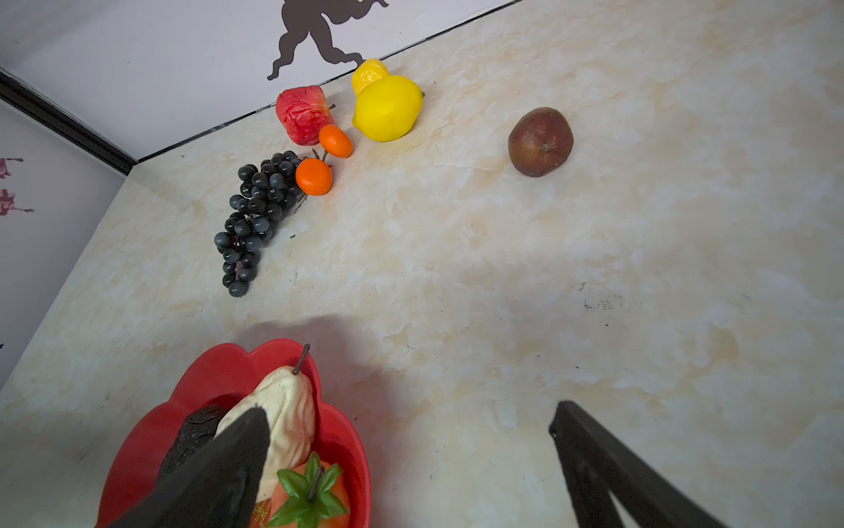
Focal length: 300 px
**If you read the photo like a line of English text, does the bowl at [227, 372] come before or after the middle?
(a) before (b) after**
(a)

**If the arm carries something sideways from the lemon at [388, 107] to the dark fruit at [540, 141], which direction does it move across the picture, right or left?
(a) left (b) right**
(b)

**Between the lemon at [388, 107] and the dark fruit at [540, 141], which has the smaller pixel column number, counting from the image's left edge: the dark fruit at [540, 141] or the lemon at [388, 107]?
(a) the dark fruit (b) the lemon**
(b)

**Suppose you trimmed away the left half of the picture. Would most of the bowl at [227, 372] remain?
(a) no (b) yes**
(a)

